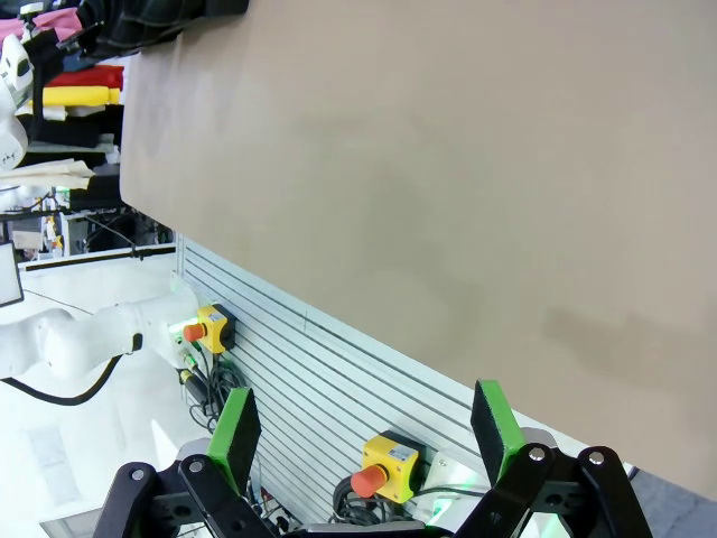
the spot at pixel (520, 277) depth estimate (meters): 0.290
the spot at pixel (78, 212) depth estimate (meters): 2.567
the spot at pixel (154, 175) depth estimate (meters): 0.718
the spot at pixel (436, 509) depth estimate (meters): 0.504
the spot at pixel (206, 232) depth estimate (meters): 0.591
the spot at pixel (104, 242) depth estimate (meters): 3.093
